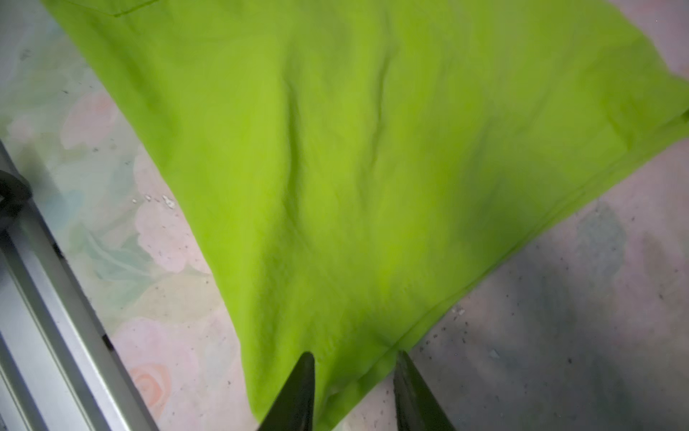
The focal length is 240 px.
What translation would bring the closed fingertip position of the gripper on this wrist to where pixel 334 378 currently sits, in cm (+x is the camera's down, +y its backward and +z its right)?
(3.1, -4.2, -0.8)

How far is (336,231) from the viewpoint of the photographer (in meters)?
0.149

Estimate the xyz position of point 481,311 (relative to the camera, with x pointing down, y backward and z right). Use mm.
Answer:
(50, -146, 79)

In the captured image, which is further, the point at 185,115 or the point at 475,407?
the point at 185,115

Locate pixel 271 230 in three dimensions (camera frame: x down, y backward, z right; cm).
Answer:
(0.4, -14.4, -4.6)

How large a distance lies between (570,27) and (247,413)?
0.315 metres

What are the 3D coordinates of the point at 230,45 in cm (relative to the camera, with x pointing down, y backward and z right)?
(-11.4, -16.5, -8.1)

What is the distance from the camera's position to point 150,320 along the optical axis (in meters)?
0.149

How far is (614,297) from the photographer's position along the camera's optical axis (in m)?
0.146

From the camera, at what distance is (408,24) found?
16.7 cm

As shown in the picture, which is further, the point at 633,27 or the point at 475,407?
the point at 633,27

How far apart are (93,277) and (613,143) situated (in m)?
0.341

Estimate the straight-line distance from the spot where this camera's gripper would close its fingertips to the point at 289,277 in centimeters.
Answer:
6.4

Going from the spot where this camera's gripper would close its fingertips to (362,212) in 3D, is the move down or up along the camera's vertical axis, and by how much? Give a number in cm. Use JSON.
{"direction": "up", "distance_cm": 5.7}

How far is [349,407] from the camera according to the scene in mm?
138

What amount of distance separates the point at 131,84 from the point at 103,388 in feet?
0.589

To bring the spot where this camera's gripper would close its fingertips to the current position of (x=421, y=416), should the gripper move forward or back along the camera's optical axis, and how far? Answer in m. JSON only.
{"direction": "back", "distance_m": 0.031}

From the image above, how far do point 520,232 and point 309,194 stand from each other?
13.3 centimetres

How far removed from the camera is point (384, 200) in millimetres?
152

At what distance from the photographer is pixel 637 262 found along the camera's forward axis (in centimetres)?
14.9

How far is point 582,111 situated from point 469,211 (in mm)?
99

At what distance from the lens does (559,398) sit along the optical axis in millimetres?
139

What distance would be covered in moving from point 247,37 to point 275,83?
4.1 centimetres

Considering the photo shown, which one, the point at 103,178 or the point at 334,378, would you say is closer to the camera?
the point at 334,378

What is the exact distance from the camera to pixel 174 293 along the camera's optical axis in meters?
0.150
